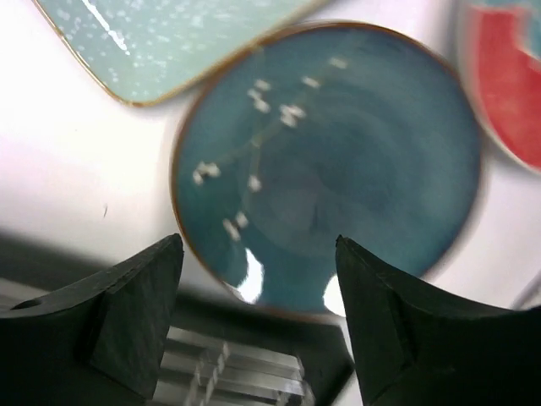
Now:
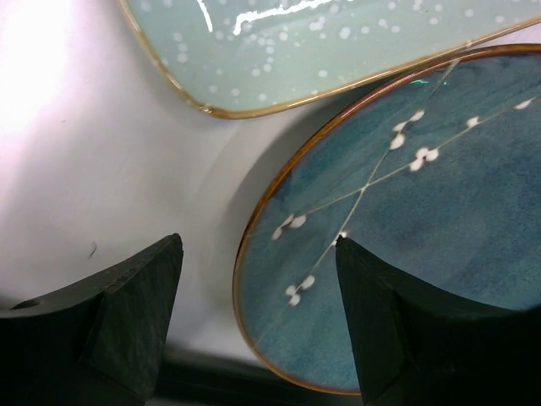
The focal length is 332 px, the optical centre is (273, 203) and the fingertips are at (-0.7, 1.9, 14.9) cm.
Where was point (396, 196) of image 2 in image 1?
[287, 147]
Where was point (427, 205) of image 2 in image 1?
[317, 153]
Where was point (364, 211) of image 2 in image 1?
[267, 161]
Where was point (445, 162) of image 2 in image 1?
[313, 116]
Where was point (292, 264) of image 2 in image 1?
[221, 203]
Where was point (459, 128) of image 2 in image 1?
[300, 87]
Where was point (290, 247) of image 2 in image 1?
[215, 191]
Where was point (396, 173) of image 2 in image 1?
[277, 129]
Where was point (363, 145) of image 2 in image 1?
[235, 110]
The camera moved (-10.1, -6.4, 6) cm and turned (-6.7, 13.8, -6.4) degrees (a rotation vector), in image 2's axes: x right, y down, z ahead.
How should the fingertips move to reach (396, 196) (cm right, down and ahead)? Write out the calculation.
In image 1: (287, 147)
Lens distortion: small
Corrected for the turn = (287, 147) rotated by (6.7, -13.8, 6.4) degrees = (214, 102)
Disparity in x = 214 - 396 = -182 px
Pixels from centre = 214 - 273 = -59 px
Depth = (focal length * move right - pixels from centre * move ahead) / disparity = (332 * (-10.1) - (-59) * 6) / (-182) = (-3353.2 - (-354)) / (-182) = -2999.2 / (-182) = 16.5 cm
Right of the camera = (x - centre x) * depth / focal length = (396 - 273) * 16.5 / 332 = 6.1 cm
Down from the camera = (y - centre y) * depth / focal length = (196 - 203) * 16.5 / 332 = -0.3 cm
From the fingertips = (right, down, depth) - fingertips = (6.1, -0.3, 16.5) - (-0.7, 1.9, 14.9) = (6.8, -2.2, 1.6) cm
Between the fingers? no
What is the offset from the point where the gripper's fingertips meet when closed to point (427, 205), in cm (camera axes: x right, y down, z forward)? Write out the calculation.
In image 1: (317, 153)
Lens distortion: small
Corrected for the turn = (317, 153) rotated by (6.7, -13.8, 6.4) degrees = (244, 113)
Disparity in x = 244 - 427 = -183 px
Pixels from centre = 244 - 273 = -29 px
Depth = (focal length * move right - pixels from centre * move ahead) / disparity = (332 * (-10.1) - (-29) * 6) / (-183) = (-3353.2 - (-174)) / (-183) = -3179.2 / (-183) = 17.4 cm
Right of the camera = (x - centre x) * depth / focal length = (427 - 273) * 17.4 / 332 = 8.1 cm
Down from the camera = (y - centre y) * depth / focal length = (205 - 203) * 17.4 / 332 = 0.1 cm
From the fingertips = (right, down, depth) - fingertips = (8.1, 0.1, 17.4) - (-0.7, 1.9, 14.9) = (8.8, -1.8, 2.5) cm
Between the fingers? no
